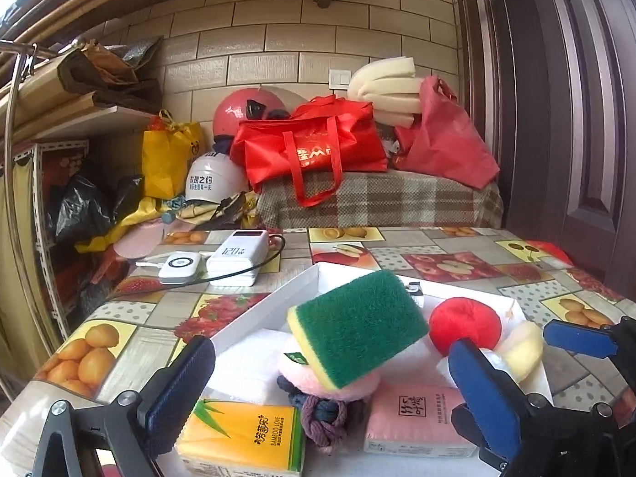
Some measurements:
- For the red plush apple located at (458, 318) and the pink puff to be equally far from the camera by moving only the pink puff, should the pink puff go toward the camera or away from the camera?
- away from the camera
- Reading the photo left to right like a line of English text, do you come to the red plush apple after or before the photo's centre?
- after
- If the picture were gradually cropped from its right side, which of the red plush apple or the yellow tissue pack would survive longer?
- the yellow tissue pack
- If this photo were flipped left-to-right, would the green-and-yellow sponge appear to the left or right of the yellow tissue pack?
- left
